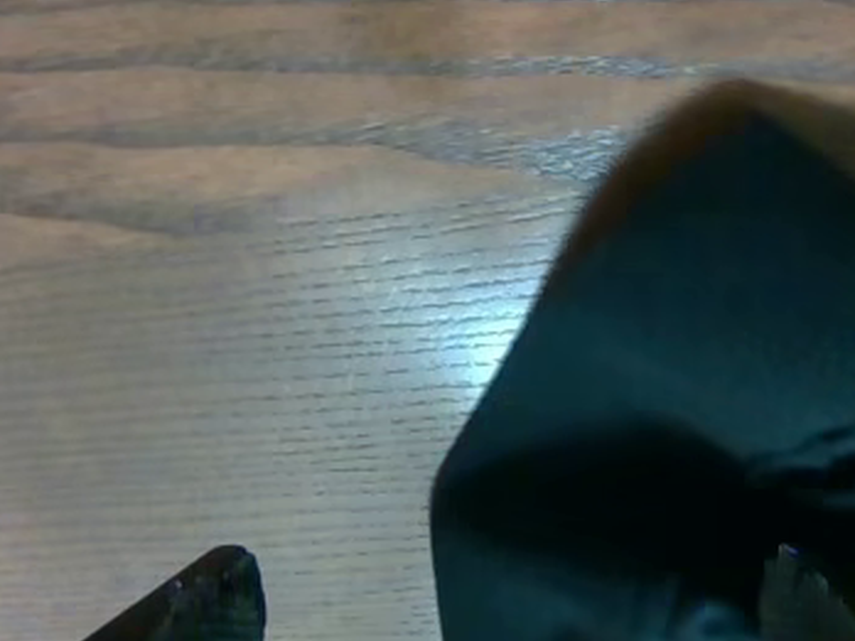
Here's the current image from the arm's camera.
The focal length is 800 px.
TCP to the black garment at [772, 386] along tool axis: 0.080 m
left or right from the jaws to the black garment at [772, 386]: right
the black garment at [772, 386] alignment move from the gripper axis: right by 0.058 m, down by 0.022 m
